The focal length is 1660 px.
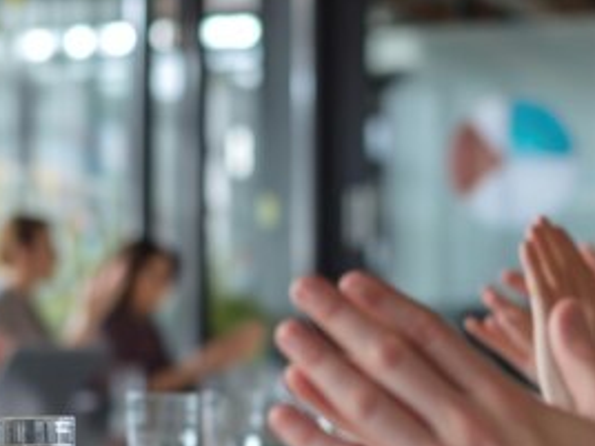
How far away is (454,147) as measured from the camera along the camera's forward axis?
8914 mm

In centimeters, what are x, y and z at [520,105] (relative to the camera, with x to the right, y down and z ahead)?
(117, -62, 879)

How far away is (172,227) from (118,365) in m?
1.85

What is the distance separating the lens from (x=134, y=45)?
735 cm

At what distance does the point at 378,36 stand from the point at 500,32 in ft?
2.20

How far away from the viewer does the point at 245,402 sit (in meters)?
2.36

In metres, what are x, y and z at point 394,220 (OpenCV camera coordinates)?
(0.52, -0.01, 8.98)

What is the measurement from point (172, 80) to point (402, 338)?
691 cm

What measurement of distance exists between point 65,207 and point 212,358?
5.52 ft

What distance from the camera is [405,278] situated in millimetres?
8911

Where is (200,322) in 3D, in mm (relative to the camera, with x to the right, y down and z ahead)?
(-460, 476, 7912)

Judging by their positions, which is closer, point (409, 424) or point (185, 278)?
point (409, 424)

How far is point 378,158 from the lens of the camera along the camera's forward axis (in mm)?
9048

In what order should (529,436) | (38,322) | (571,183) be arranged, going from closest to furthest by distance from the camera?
(529,436) → (38,322) → (571,183)

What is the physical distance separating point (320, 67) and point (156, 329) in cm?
298

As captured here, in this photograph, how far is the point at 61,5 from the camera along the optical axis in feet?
24.6

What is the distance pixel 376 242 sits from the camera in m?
9.02

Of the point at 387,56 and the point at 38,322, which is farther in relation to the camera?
the point at 387,56

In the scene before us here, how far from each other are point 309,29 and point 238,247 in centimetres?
134

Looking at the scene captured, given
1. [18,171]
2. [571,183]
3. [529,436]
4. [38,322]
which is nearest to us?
[529,436]

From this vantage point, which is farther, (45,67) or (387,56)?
(387,56)

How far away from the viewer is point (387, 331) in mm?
906

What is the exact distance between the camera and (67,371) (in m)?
3.30
